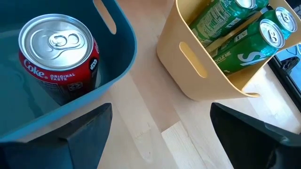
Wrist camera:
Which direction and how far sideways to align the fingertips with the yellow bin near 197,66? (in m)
right by 0.061 m

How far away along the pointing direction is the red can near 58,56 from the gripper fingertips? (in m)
around 0.031 m

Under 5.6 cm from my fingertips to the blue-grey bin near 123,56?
no

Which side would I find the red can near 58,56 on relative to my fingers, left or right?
left

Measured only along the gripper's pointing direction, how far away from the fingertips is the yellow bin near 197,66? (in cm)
around 13.0 cm

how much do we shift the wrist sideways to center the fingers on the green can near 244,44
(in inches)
right by 5.9 in

